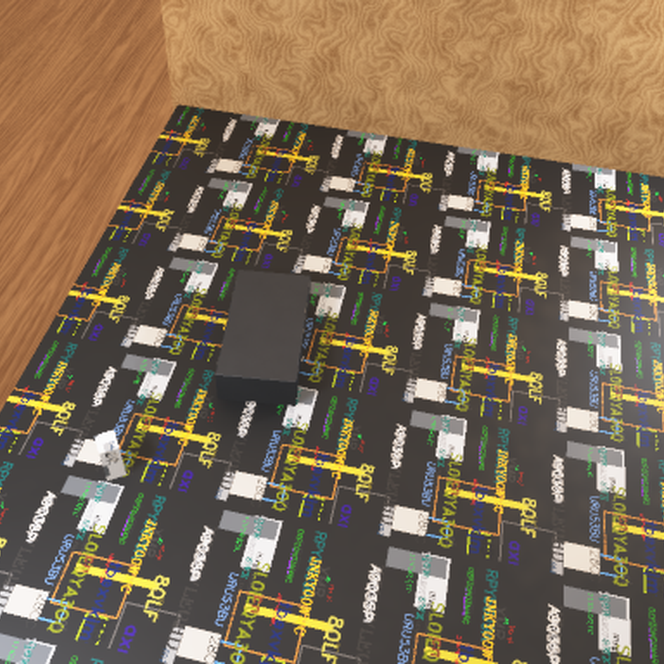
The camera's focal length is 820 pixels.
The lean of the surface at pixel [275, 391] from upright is 0°.
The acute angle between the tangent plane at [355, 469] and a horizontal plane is 0°.
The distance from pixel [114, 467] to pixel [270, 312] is 11.9 in.
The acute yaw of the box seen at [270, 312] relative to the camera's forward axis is 1°.
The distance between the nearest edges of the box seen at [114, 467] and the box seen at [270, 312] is 5.9 in.
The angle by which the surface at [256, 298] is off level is 0°.
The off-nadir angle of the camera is 41°.
